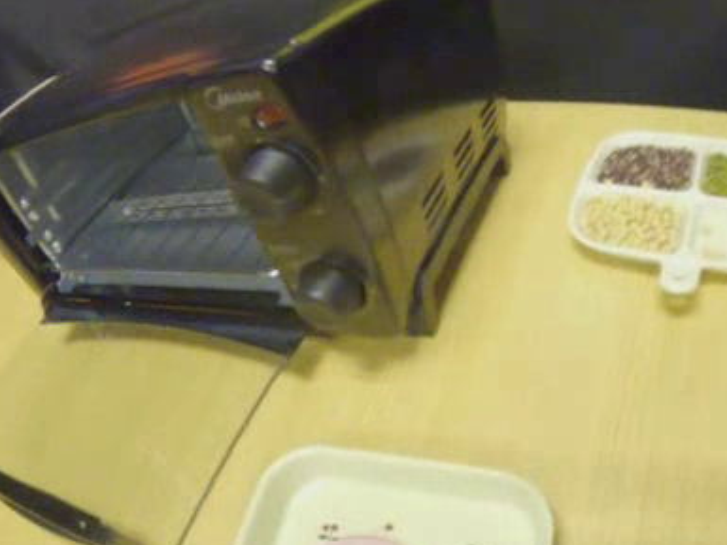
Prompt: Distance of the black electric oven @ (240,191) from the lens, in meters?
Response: Around 0.276 m.

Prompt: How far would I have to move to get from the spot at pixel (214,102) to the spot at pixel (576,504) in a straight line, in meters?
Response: 0.256 m or so.

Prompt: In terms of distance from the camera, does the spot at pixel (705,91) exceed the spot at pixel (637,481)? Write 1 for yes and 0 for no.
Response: 1

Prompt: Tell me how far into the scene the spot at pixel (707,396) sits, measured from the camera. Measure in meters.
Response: Maybe 0.258 m.

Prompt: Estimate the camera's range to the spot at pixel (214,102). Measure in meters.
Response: That's 0.247 m.

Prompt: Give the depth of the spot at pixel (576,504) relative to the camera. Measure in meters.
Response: 0.241 m.

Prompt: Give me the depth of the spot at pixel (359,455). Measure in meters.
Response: Estimated at 0.290 m.

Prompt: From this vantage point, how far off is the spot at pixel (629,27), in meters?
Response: That's 0.537 m.

